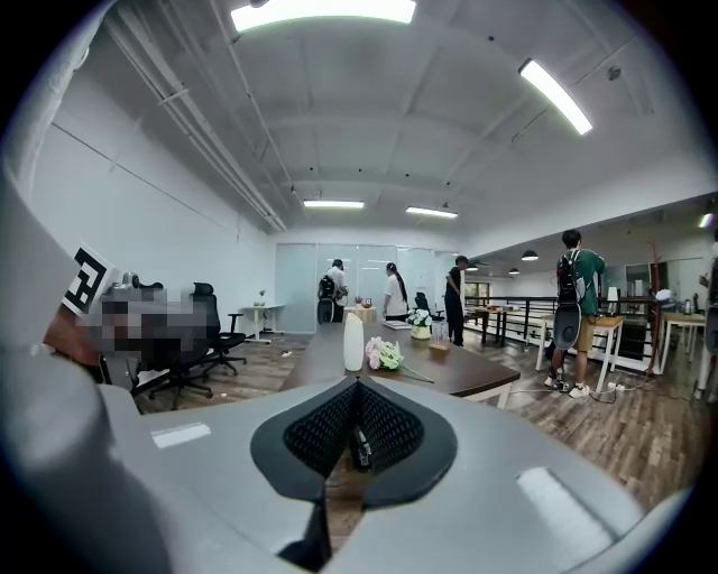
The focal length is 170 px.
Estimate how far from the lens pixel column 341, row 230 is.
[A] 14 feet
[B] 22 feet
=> [A] 14 feet
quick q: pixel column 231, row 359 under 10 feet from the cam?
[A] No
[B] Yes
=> [B] Yes
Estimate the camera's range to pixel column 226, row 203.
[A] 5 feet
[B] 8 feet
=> [B] 8 feet
